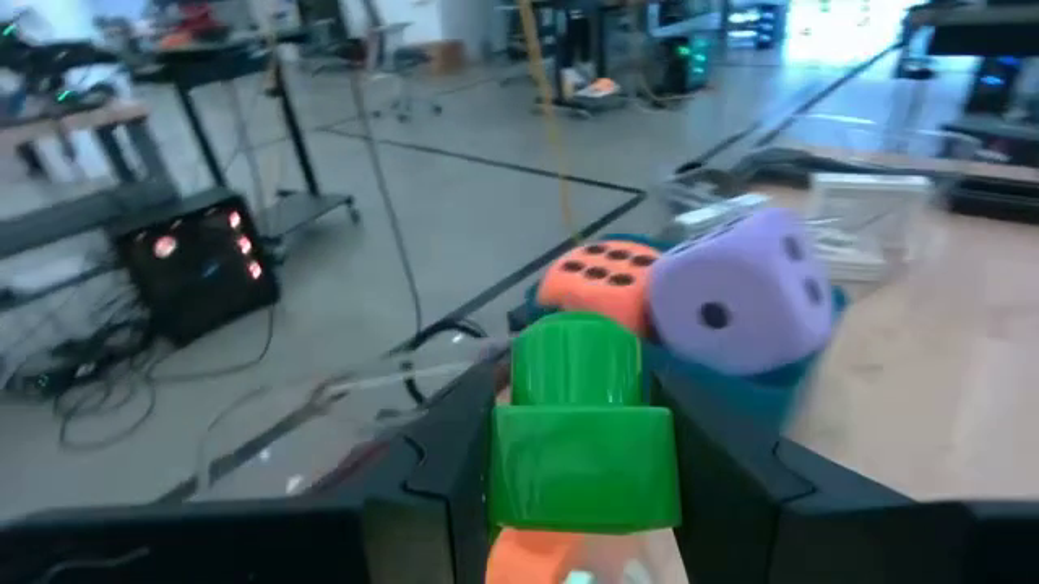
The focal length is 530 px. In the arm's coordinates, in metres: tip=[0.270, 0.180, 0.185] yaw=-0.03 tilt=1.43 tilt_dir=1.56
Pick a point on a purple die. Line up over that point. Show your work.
Purple die: at (739, 300)
Spot straight below the gripper: (572, 389)
Error right in the picture ≈ 0.098 m
Error up in the picture ≈ 0.162 m
Picture right, in the arm's axes = (cos(yaw), sin(yaw)) = (cos(-0.03), sin(-0.03)) = (1.000, -0.030)
Picture up, in the arm's axes = (-sin(yaw), cos(yaw)) = (0.030, 1.000)
Move = error right × picture right + error up × picture up = 0.098 × (1.000, -0.030) + 0.162 × (0.030, 1.000) = (0.103, 0.159) m
New position = tip + move = (0.270, 0.180) + (0.103, 0.159) = (0.373, 0.339) m
Length of the move = √(0.103² + 0.159²) = 0.189 m
Already lined up (within 0.02 m)? 0.189 ≥ 0.02, so no
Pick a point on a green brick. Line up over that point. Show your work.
Green brick: at (580, 438)
Spot straight below the gripper: (572, 389)
Error right in the picture ≈ 0.000 m
Error up in the picture ≈ -0.025 m
Picture right, in the arm's axes = (cos(yaw), sin(yaw)) = (cos(-0.03), sin(-0.03)) = (1.000, -0.030)
Picture up, in the arm's axes = (-sin(yaw), cos(yaw)) = (0.030, 1.000)
Move = error right × picture right + error up × picture up = 0.000 × (1.000, -0.030) + (-0.025) × (0.030, 1.000) = (-0.001, -0.025) m
New position = tip + move = (0.270, 0.180) + (-0.001, -0.025) = (0.269, 0.155) m
Length of the move = √((-0.001)² + (-0.025)²) = 0.025 m
Already lined up (within 0.02 m)? 0.025 ≥ 0.02, so no
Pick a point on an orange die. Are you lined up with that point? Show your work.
Orange die: at (599, 278)
Spot straight below the gripper: (572, 389)
Error right in the picture ≈ 0.032 m
Error up in the picture ≈ 0.238 m
Picture right, in the arm's axes = (cos(yaw), sin(yaw)) = (cos(-0.03), sin(-0.03)) = (1.000, -0.030)
Picture up, in the arm's axes = (-sin(yaw), cos(yaw)) = (0.030, 1.000)
Move = error right × picture right + error up × picture up = 0.032 × (1.000, -0.030) + 0.238 × (0.030, 1.000) = (0.039, 0.237) m
New position = tip + move = (0.270, 0.180) + (0.039, 0.237) = (0.309, 0.417) m
Length of the move = √(0.039² + 0.237²) = 0.240 m
Lined up (within 0.02 m)? 0.240 ≥ 0.02, so no
